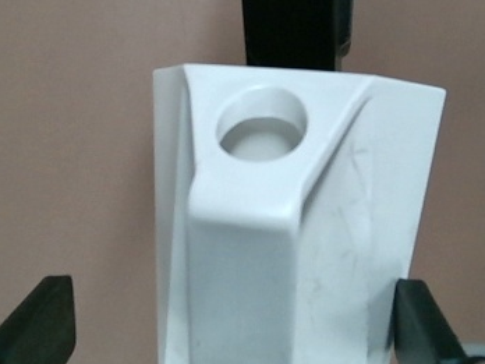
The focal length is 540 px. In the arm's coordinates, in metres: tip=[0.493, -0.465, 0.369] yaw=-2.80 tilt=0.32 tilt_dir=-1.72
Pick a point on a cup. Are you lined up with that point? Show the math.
Cup: pixel (290, 254)
Going straight down, the gripper lands at: (232, 310)
Gap right in the image ≈ 0.009 m
Gap up in the image ≈ 0.020 m
Image right, in the arm's axes = (cos(yaw), sin(yaw)) = (cos(-2.80), sin(-2.80)) = (-0.942, -0.335)
Image up, in the arm's axes = (-sin(yaw), cos(yaw)) = (0.335, -0.942)
Move = gap right · image right + gap up · image up = 0.009 · (-0.942, -0.335) + 0.020 · (0.335, -0.942) = (-0.002, -0.022) m
Goal = tip + move = (0.493, -0.465) + (-0.002, -0.022) = (0.491, -0.487) m
Length of the move = √((-0.002)² + (-0.022)²) = 0.022 m
Lined up (within 0.02 m)? 0.022 ≥ 0.02, so no
